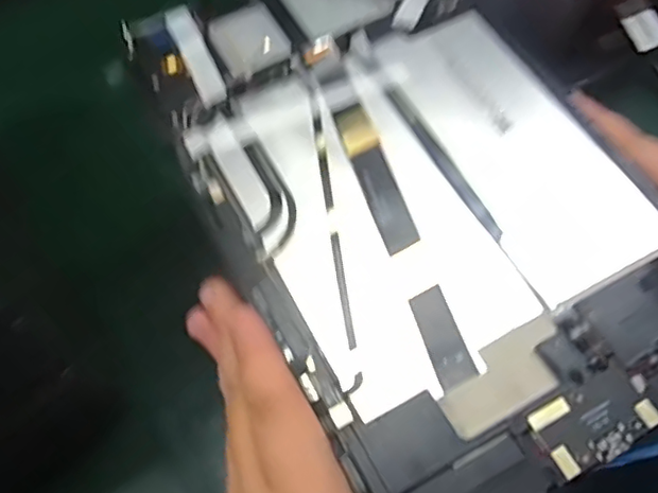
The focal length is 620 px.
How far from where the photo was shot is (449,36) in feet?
0.862

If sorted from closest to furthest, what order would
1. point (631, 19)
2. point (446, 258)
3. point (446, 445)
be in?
point (446, 445) < point (446, 258) < point (631, 19)

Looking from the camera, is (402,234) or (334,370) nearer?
(334,370)

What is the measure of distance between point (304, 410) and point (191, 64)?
0.153 meters

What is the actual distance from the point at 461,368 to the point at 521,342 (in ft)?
0.073

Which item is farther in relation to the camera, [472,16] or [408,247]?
[472,16]

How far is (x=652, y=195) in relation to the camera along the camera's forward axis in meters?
0.226

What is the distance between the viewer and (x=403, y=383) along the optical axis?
19.9 cm

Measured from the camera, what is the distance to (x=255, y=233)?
0.223 metres

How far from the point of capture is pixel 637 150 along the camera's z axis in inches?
9.43

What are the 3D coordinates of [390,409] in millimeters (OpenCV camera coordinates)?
(19, 51, 195)

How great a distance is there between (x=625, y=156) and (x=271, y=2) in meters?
0.161

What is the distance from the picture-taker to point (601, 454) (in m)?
0.187

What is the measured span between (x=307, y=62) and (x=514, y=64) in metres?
0.084

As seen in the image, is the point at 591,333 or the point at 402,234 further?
the point at 402,234

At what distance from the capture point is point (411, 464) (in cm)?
18.7

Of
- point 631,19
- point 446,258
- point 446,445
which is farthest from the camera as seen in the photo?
point 631,19

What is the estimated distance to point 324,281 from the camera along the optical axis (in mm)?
215

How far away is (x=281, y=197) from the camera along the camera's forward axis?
231 millimetres

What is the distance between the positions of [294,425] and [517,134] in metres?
0.141

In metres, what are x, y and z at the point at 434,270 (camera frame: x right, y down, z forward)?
(0.037, 0.008, 0.218)

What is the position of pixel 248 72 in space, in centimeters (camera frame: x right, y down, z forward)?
(-3.3, -7.1, 25.4)
